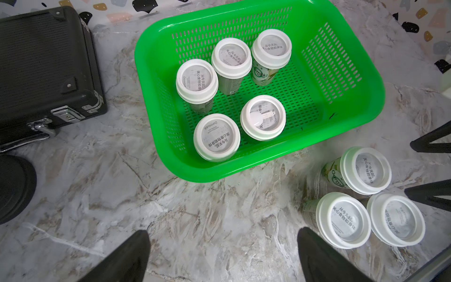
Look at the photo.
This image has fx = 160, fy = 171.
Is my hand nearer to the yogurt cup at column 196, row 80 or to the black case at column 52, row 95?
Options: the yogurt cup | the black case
the yogurt cup
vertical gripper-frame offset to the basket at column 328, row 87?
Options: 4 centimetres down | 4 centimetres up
4 centimetres up
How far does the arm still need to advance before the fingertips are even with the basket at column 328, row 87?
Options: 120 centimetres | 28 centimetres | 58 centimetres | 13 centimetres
28 centimetres
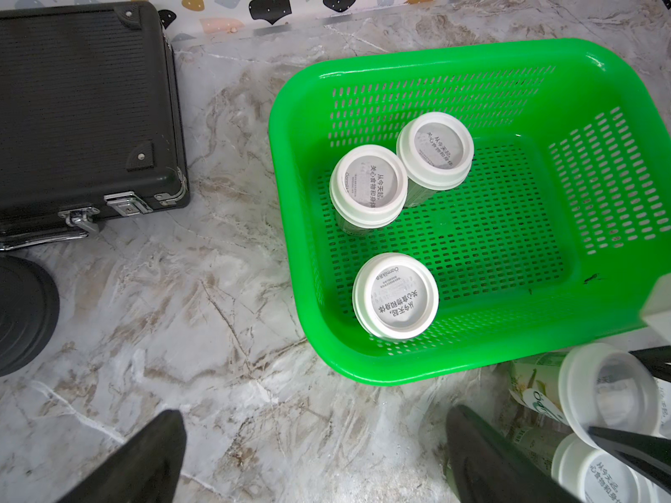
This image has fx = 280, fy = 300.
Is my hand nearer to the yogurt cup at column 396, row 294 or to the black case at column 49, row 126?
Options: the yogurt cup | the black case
the yogurt cup
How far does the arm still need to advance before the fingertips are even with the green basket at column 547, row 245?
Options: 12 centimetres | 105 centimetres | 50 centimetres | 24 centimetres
24 centimetres
